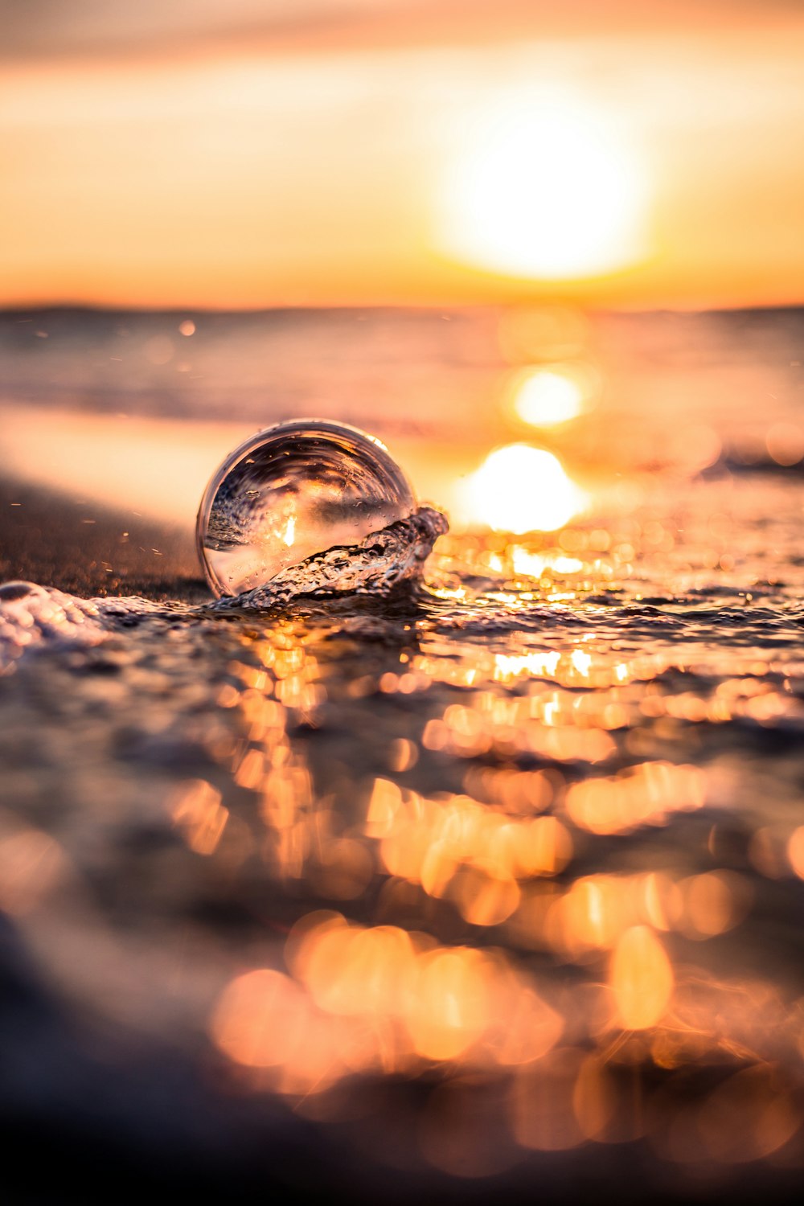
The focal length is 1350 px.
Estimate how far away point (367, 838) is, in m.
0.335
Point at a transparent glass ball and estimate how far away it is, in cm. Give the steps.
Location: (296, 501)
Edge pixels: (199, 547), (390, 457)
Size in pixels = sqrt((390 - 199)**2 + (547 - 457)**2) = 211 px
Real size ~ 7.6 cm
Depth = focal length * real size / size in pixels = 1350 * 7.6 / 211 = 48.6 cm
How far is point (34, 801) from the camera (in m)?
0.341
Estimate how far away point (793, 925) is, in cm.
31.6
